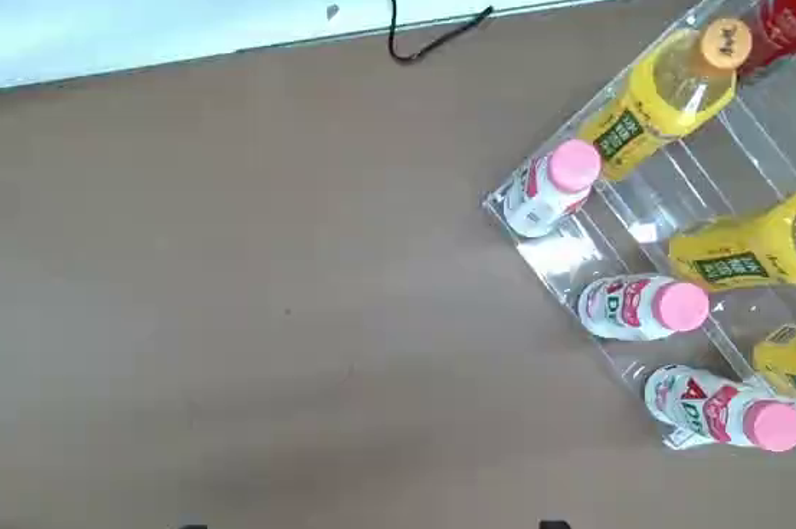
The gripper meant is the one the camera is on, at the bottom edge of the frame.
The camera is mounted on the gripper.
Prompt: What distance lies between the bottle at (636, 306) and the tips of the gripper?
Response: roughly 37.6 centimeters

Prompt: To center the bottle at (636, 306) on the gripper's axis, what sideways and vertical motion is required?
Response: 19.7 centimeters right; 3.9 centimeters up

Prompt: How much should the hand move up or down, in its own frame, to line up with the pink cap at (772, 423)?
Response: 4.8 centimeters down

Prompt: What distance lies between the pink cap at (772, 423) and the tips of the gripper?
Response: roughly 40.0 centimeters

